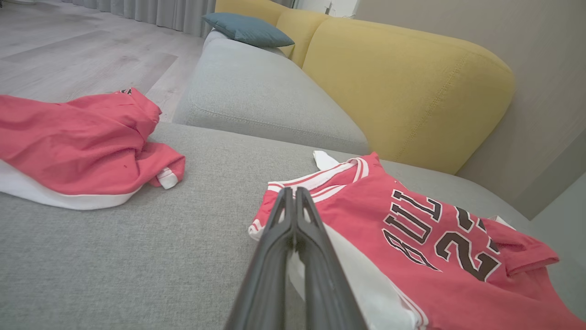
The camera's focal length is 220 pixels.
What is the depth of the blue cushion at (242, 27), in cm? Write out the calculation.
Real span: about 65.4 cm
Edges: (203, 16), (294, 43)
Span in pixels = sqrt((294 - 203)^2 + (43 - 16)^2) = 95 px
Distance from the camera = focal length * real span / span in pixels = 220 * 65.4 / 95 = 151.5 cm
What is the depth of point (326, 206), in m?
0.244
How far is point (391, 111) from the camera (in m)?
0.688
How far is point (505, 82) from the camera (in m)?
0.583
